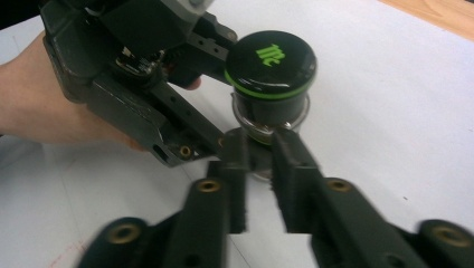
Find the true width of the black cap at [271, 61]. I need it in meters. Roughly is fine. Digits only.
0.04
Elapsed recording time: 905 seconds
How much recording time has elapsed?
905 seconds
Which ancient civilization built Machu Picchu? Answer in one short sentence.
Machu Picchu was built by the Inca.
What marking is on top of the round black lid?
There is a bright green logo on top of the lid.
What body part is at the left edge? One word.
Hand
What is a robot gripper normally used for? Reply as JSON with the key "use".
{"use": "grasping and holding objects"}
